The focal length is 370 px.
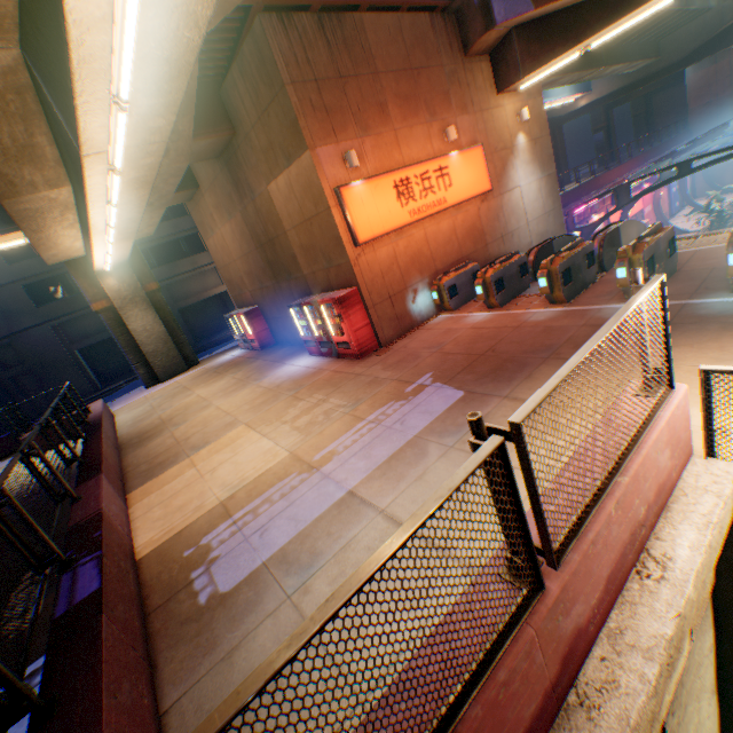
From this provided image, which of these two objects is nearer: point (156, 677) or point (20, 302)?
point (156, 677)

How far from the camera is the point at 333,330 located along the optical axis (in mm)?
11836

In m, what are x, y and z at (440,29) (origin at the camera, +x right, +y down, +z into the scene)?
(2.42, -11.04, 11.99)

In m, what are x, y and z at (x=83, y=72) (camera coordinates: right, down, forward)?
(-3.31, -3.43, 4.29)

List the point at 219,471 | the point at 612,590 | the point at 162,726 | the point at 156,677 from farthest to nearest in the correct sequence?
the point at 219,471
the point at 156,677
the point at 162,726
the point at 612,590

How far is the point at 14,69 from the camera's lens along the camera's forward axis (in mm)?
5902

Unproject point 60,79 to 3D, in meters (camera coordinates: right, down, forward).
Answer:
(-4.00, -3.75, 4.79)

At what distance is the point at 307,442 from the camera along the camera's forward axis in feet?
24.8

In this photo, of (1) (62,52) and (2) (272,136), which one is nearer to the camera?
(1) (62,52)

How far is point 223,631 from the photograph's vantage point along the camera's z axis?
13.5 ft

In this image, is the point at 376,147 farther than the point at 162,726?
Yes

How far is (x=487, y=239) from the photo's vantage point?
1412cm

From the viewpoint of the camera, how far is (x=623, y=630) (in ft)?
9.13

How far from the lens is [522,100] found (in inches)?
583

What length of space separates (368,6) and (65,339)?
2802 centimetres

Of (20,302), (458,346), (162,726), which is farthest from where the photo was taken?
(20,302)

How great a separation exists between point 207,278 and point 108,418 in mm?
20943

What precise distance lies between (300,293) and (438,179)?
6232mm

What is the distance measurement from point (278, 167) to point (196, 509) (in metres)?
9.64

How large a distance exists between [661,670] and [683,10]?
132 ft

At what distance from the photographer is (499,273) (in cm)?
1076

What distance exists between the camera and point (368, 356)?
36.9 ft

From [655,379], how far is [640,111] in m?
73.8
